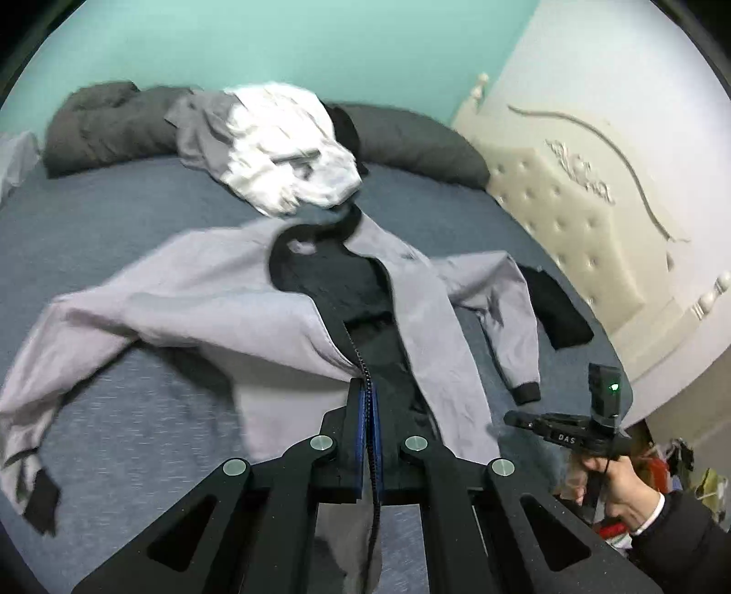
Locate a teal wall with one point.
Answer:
[283, 42]

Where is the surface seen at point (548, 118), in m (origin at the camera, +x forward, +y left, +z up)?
(0.773, -0.760, 0.799)

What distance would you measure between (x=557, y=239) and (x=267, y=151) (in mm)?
1052

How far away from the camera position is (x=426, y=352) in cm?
43.9

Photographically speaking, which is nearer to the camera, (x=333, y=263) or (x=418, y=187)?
(x=333, y=263)

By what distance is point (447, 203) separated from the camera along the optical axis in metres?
0.938

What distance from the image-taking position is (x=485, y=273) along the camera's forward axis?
56.9 centimetres

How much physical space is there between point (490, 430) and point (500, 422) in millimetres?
65

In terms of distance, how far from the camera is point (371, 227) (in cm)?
61.5

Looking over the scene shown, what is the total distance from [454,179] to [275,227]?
2.983 feet

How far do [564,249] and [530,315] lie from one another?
579 millimetres

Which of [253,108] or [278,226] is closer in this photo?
[278,226]

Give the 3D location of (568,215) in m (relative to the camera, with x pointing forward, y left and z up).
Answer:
(0.831, -0.780, 0.364)

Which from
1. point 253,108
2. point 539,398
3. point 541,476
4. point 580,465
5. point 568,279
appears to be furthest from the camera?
point 568,279

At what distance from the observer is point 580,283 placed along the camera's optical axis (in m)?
0.838

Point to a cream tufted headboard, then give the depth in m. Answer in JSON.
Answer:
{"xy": [590, 219], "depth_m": 0.751}

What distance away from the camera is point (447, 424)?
14.49 inches

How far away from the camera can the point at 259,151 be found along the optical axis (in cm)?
56.1

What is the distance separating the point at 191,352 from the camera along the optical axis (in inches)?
12.91
